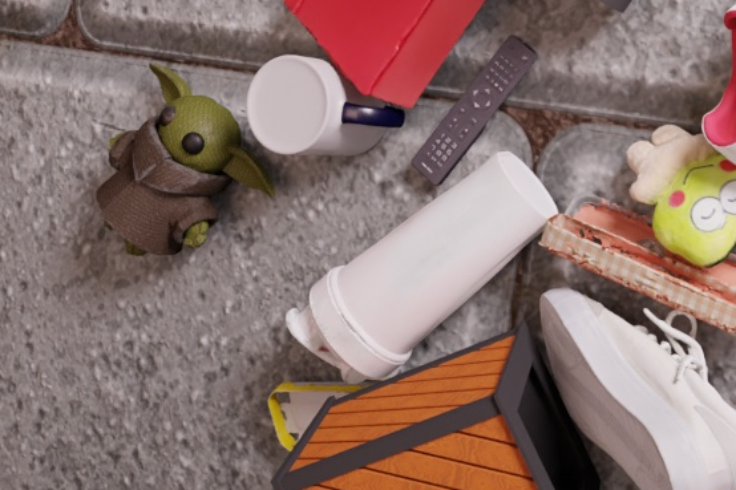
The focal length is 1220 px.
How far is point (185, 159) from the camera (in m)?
1.033
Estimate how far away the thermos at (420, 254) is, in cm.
95.8
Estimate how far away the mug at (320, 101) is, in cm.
99.2
